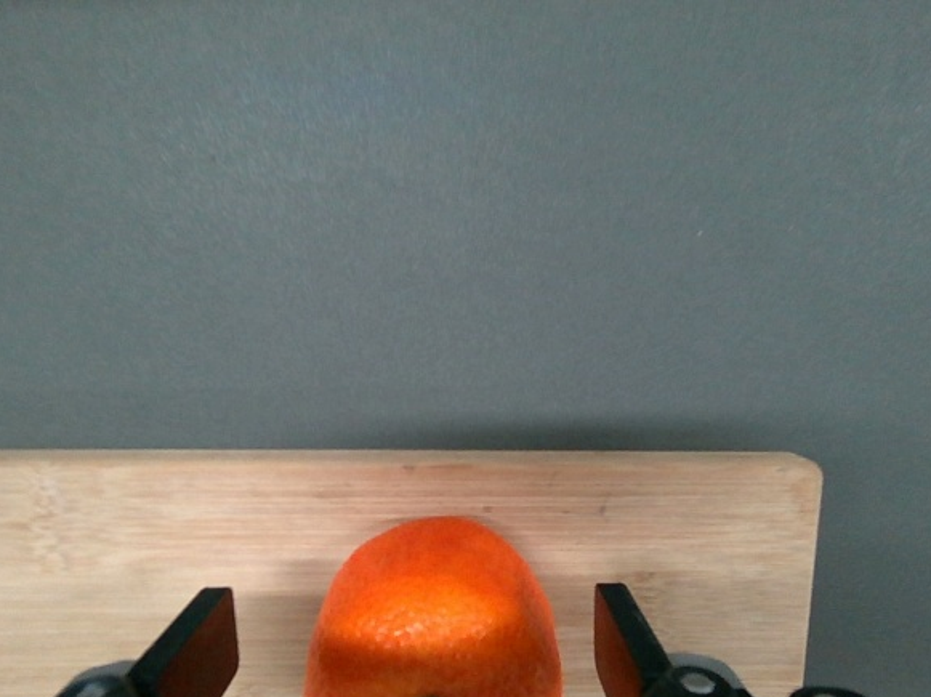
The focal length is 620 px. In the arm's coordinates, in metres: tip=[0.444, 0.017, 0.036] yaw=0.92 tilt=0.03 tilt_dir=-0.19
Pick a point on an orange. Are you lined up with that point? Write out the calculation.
Orange: pixel (436, 668)
Where the gripper would land: (417, 626)
Gap right in the picture ≈ 0.006 m
Gap up in the picture ≈ 0.002 m
Picture right, in the arm's axes = (cos(yaw), sin(yaw)) = (cos(0.92), sin(0.92)) = (0.606, 0.796)
Picture up, in the arm's axes = (-sin(yaw), cos(yaw)) = (-0.796, 0.606)
Move = gap right * picture right + gap up * picture up = 0.006 * (0.606, 0.796) + 0.002 * (-0.796, 0.606) = (0.002, 0.006) m
Target = tip + move = (0.444, 0.017) + (0.002, 0.006) = (0.446, 0.023) m
Distance to move = sqrt(0.002^2 + 0.006^2) = 0.006 m
Lined up (within 0.02 m)? 0.006 < 0.02, so yes
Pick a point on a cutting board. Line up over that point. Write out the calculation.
Cutting board: pixel (76, 551)
Where the gripper would land: (417, 626)
Gap right in the picture ≈ -0.108 m
Gap up in the picture ≈ 0.011 m
Picture right, in the arm's axes = (cos(yaw), sin(yaw)) = (cos(0.92), sin(0.92)) = (0.606, 0.796)
Picture up, in the arm's axes = (-sin(yaw), cos(yaw)) = (-0.796, 0.606)
Move = gap right * picture right + gap up * picture up = -0.108 * (0.606, 0.796) + 0.011 * (-0.796, 0.606) = (-0.074, -0.079) m
Target = tip + move = (0.444, 0.017) + (-0.074, -0.079) = (0.370, -0.062) m
Distance to move = sqrt((-0.074)^2 + (-0.079)^2) = 0.108 m
Lined up to begin with (within 0.02 m)? 0.108 >= 0.02, so no
